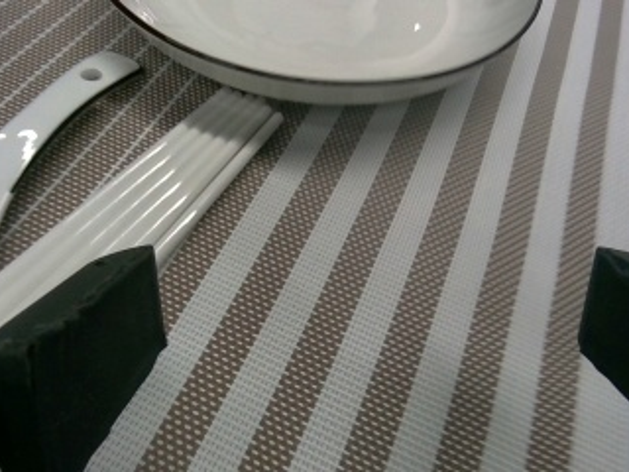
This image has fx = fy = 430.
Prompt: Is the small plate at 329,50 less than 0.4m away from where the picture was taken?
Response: Yes

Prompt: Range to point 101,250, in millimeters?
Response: Roughly 127mm

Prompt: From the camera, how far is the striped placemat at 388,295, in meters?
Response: Roughly 0.130m

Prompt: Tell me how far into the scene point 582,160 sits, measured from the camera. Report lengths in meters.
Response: Roughly 0.162m

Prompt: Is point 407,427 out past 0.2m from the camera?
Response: No

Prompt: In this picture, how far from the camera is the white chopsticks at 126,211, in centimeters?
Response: Roughly 13.3cm

